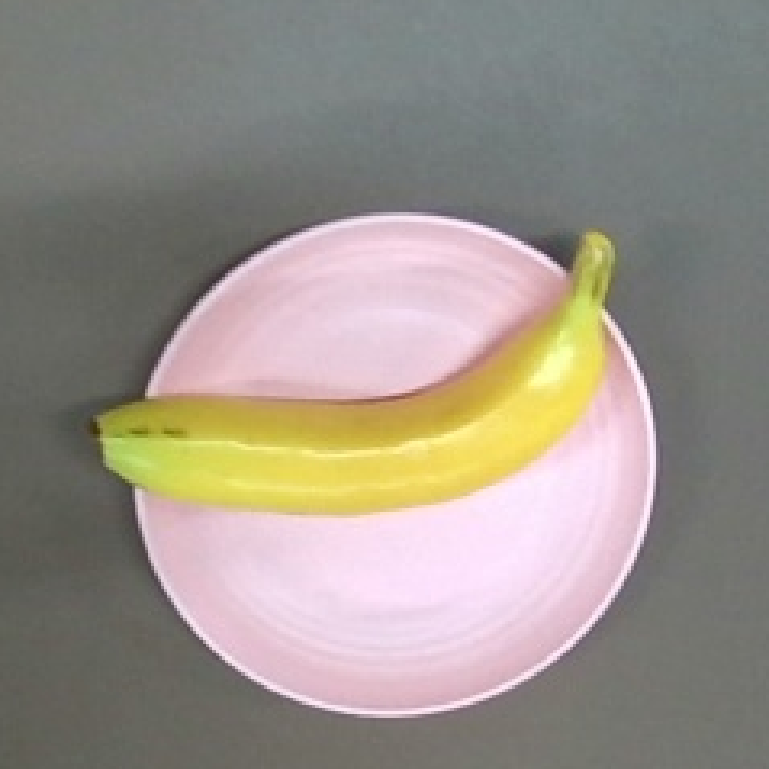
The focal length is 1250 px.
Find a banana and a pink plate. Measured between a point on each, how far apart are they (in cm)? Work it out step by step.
Banana: at (452, 439), depth ≈ 44.8 cm
Pink plate: at (429, 609), depth ≈ 50.3 cm
Gap in the image plane ≈ 6.4 cm
Depth gap = 50.3 - 44.8 = 5.5 cm
Total distance = sqrt(gap in the image plane^2 + depth gap^2) = sqrt(6.4^2 + 5.5^2) = 8.4 cm
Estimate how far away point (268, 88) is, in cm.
45.1
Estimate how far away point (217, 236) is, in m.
0.47
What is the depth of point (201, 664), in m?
0.53
